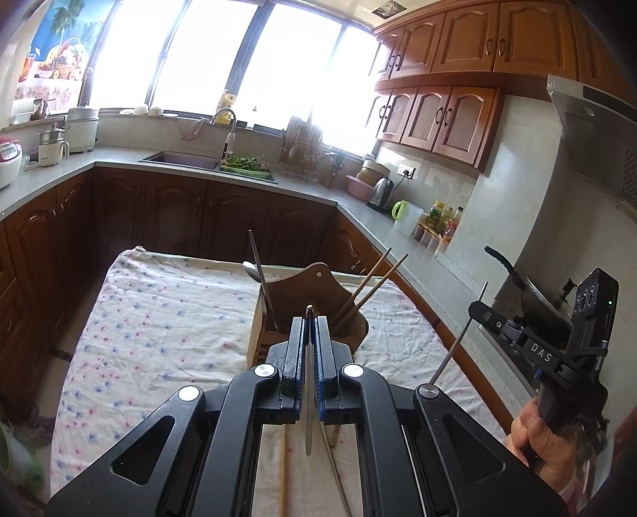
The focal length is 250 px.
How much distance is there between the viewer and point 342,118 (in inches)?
70.03

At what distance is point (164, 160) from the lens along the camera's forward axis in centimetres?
130.8

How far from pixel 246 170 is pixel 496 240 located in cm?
125.9

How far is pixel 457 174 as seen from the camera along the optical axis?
46.43 inches

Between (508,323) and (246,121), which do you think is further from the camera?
(246,121)

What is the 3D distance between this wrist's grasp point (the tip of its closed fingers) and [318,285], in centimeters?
20.8

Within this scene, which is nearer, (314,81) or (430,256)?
(430,256)

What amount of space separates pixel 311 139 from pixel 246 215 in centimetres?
69.1

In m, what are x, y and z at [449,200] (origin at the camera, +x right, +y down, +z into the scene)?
(0.832, -0.354, 1.226)

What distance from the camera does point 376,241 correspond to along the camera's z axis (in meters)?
0.966

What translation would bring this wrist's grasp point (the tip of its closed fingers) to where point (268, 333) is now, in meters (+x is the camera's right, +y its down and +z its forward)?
(-0.045, 0.052, 0.151)

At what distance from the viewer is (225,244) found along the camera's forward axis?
1340mm

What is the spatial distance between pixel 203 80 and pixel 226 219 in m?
1.210

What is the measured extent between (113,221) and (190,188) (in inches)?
20.45

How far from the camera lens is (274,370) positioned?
7.8cm

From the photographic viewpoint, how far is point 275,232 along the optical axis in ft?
4.520

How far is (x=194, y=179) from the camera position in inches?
43.44

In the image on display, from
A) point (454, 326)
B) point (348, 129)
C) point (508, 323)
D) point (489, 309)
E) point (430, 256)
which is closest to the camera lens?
point (508, 323)

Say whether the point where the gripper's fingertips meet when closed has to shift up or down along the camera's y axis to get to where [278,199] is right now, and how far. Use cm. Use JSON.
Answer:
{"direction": "up", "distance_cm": 36.6}

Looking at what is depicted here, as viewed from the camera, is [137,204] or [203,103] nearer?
[137,204]

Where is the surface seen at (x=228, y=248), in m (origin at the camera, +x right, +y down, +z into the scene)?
(-0.446, -0.073, 1.357)

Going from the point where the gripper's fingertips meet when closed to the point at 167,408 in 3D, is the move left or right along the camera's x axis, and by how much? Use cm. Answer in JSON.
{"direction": "left", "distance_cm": 4.1}

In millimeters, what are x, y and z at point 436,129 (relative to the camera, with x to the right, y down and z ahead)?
(661, -672, 996)

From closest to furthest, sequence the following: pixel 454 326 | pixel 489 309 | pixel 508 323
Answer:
1. pixel 508 323
2. pixel 489 309
3. pixel 454 326

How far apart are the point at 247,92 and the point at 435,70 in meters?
1.326

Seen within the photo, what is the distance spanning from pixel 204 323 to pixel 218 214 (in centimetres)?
96.0

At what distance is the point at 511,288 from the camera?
0.685 metres
